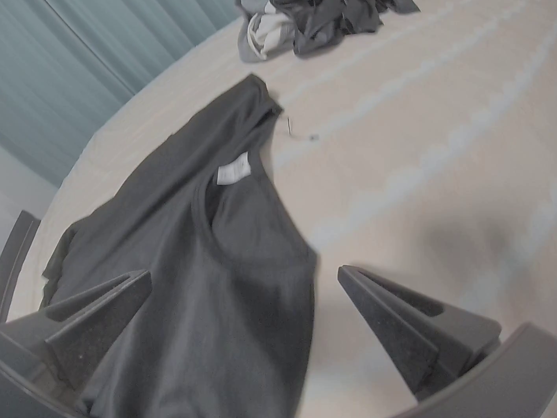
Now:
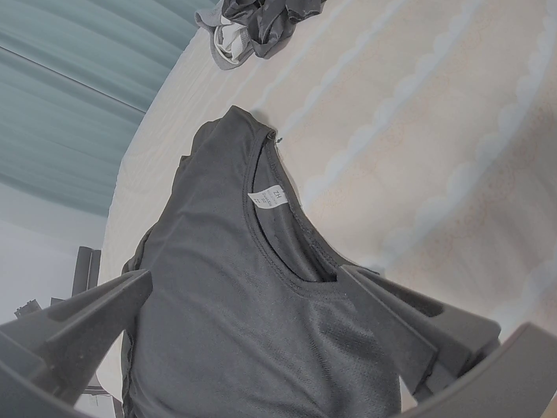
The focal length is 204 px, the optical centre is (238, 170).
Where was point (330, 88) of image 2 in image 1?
[391, 98]
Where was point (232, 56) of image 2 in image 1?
[263, 48]
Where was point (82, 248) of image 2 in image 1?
[24, 213]
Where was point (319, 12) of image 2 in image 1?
[374, 31]
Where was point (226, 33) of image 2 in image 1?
[265, 22]
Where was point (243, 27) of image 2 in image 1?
[288, 21]
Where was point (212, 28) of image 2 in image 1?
[249, 15]
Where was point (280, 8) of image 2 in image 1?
[334, 14]
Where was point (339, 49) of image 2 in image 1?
[400, 66]
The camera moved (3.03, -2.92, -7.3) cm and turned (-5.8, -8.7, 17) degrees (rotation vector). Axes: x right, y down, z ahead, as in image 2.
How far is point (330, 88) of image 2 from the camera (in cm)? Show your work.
Match in image 1: (391, 98)
Lens distortion: too large to triangulate
Depth ≈ 18.7 cm
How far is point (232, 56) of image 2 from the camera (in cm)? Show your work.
Match in image 1: (263, 48)
Lens distortion: too large to triangulate
Depth ≈ 34.9 cm
